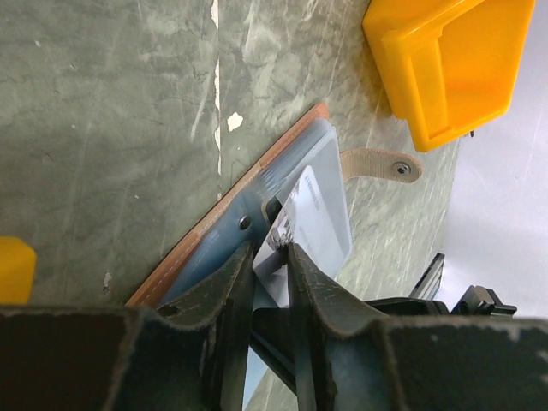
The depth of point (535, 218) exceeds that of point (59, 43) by 51 centimeters.
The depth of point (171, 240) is 12 centimeters.
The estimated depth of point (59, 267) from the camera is 9 centimeters.
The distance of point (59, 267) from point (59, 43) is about 6 centimeters.
